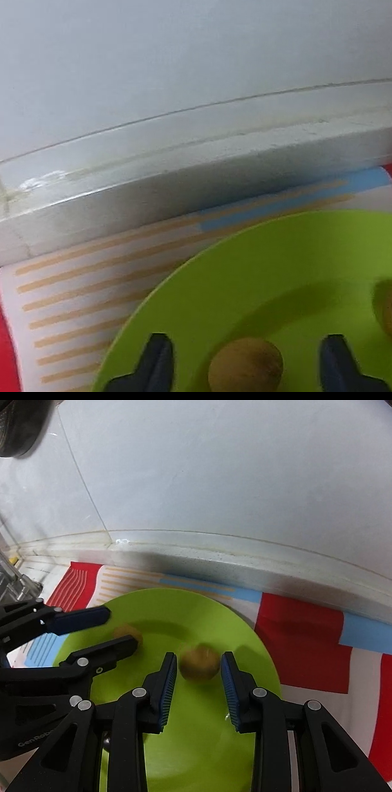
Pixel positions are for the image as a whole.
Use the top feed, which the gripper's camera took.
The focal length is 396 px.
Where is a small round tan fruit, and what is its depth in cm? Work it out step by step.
Pixel: (245, 372)
Endpoints: (207, 374), (282, 374)
Size in pixels = 282 − 207 = 75 px
True size ≈ 2.6 cm
Distance = focal length × true size / size in pixels = 396 × 2.6 / 75 = 13.7 cm
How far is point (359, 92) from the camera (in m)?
0.181
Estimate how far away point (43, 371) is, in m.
0.149
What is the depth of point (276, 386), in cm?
13.3
